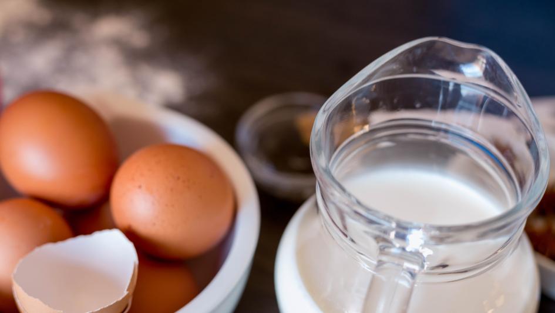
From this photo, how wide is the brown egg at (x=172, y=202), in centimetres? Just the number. 4.5
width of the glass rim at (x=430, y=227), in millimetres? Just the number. 82
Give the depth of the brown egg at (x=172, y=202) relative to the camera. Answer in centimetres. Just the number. 35.4
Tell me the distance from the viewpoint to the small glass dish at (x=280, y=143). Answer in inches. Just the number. 19.1
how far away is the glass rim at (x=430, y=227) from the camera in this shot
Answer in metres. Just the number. 0.292
